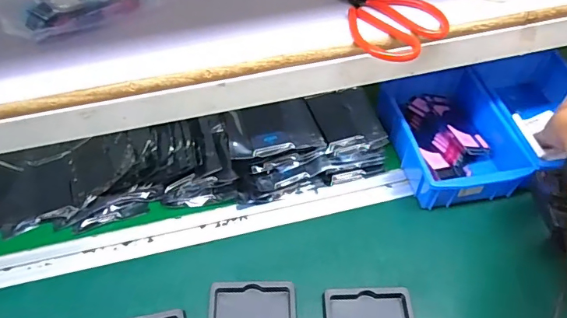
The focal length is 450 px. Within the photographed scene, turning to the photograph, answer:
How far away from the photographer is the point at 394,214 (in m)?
0.574

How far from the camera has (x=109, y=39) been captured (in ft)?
1.451

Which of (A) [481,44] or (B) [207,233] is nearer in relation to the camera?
(A) [481,44]

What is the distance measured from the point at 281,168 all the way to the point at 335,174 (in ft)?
0.264

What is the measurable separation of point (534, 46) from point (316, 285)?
1.138 feet

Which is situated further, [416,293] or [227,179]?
[227,179]

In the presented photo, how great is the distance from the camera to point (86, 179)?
58.1 cm

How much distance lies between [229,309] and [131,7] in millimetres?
326

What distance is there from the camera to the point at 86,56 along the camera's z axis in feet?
1.446

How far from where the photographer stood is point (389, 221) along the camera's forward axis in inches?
22.32

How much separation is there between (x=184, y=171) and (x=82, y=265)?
161 millimetres

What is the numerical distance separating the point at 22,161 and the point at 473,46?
57.7 cm

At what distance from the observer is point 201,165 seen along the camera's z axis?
57.2 cm

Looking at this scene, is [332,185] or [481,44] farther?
[332,185]

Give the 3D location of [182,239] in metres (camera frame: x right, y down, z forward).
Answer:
(-0.123, 0.099, 0.554)

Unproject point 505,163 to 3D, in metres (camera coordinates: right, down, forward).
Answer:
(0.281, 0.006, 0.585)

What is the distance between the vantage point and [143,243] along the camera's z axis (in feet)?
1.797

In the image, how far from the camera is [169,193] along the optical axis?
570mm

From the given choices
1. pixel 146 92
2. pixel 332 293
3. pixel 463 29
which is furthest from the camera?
pixel 332 293

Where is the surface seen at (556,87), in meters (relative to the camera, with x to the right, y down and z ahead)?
(0.389, -0.102, 0.656)

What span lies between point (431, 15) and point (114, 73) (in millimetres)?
321

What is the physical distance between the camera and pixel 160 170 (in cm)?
55.2

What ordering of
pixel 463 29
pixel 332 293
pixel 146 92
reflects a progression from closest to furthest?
pixel 146 92, pixel 463 29, pixel 332 293
